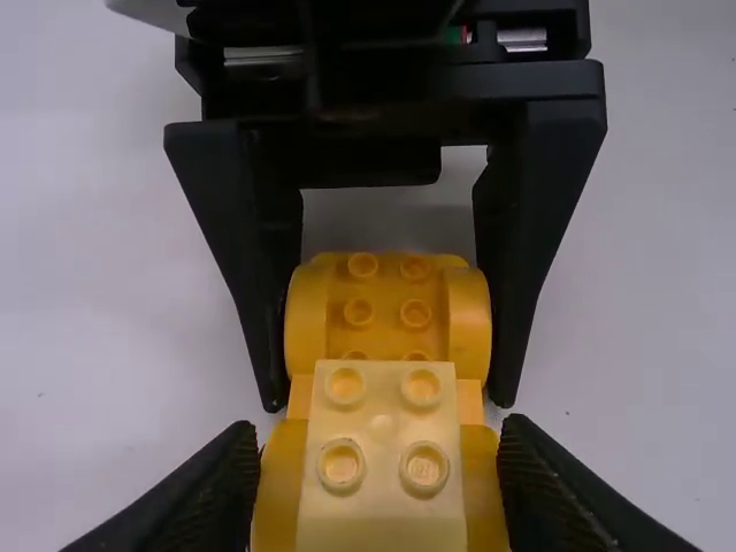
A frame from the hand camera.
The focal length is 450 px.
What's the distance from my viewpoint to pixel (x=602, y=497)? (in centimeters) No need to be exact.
~6 centimeters
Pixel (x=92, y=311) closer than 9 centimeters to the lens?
Nope
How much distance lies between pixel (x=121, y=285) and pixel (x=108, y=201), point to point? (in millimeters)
~46 millimeters
